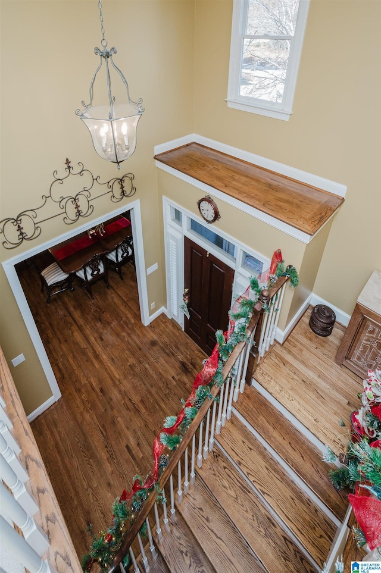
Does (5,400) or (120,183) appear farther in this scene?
(120,183)

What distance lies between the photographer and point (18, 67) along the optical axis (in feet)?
9.44

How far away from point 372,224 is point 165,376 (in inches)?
144

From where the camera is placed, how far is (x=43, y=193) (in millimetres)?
3549

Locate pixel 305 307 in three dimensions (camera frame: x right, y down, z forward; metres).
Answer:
(1.48, 0.27, 4.23)

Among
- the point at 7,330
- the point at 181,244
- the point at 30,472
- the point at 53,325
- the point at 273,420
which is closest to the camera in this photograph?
the point at 30,472

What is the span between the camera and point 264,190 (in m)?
3.66

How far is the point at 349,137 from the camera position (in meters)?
3.14

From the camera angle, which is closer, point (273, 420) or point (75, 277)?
point (273, 420)

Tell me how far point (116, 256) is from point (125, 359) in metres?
2.26

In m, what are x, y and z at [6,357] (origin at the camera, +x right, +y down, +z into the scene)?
(-2.24, 0.87, 4.02)

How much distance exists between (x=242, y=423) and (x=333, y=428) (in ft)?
2.70

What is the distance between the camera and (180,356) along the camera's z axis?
5629mm

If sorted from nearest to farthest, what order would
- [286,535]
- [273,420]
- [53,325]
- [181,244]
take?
1. [286,535]
2. [273,420]
3. [181,244]
4. [53,325]

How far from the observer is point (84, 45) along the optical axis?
320 cm

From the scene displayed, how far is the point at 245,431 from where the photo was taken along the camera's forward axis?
3.11 meters

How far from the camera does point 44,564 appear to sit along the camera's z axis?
129cm

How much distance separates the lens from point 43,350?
4430 millimetres

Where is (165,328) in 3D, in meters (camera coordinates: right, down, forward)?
(-0.47, 0.78, 6.06)

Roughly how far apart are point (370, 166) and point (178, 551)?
12.3 feet

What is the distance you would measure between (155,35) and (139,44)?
0.86 feet

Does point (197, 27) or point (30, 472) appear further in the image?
point (197, 27)

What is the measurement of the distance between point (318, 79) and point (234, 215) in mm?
1494
